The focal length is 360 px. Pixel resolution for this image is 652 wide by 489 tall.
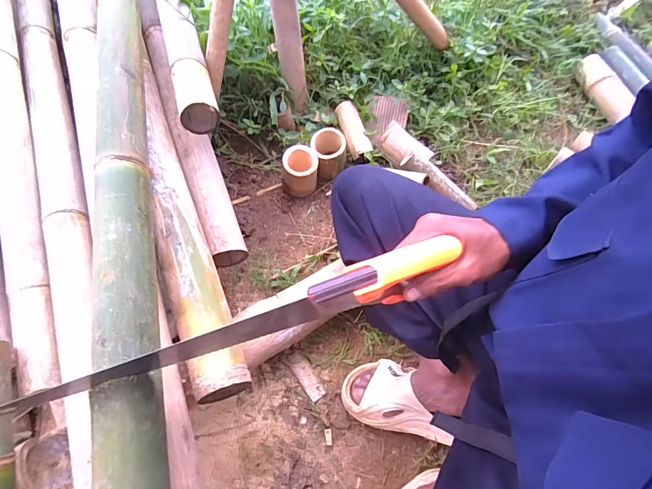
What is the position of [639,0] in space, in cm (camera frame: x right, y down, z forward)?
(88.6, -69.0, 101.2)

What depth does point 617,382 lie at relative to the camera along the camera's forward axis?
21.6 centimetres

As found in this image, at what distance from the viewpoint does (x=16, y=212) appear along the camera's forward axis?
60.1 centimetres

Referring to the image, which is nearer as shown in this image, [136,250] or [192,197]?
[136,250]

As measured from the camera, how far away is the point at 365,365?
68.3 cm

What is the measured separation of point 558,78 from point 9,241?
124.5cm

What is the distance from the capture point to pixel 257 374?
67.8 centimetres

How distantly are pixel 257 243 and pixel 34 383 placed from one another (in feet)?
1.468

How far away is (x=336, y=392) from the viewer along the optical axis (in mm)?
674

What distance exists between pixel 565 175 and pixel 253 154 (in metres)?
0.709

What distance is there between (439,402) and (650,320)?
429mm

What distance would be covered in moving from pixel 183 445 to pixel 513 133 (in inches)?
38.44

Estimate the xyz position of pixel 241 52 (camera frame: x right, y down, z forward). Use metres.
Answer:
(-0.191, -0.435, 0.812)

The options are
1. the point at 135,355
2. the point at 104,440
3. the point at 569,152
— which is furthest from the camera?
the point at 569,152

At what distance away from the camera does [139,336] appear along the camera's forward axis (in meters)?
0.409

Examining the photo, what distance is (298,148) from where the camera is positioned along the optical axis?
793 mm

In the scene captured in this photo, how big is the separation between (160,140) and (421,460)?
73.5 cm

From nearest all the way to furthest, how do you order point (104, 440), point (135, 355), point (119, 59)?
point (104, 440) → point (135, 355) → point (119, 59)

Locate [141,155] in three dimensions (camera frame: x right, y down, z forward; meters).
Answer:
(-0.279, -0.135, 0.542)

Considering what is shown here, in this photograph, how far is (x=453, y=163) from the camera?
35.10 inches

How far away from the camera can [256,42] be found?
2.923ft

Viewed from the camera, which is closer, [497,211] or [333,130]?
[497,211]

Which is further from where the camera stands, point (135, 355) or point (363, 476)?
point (363, 476)
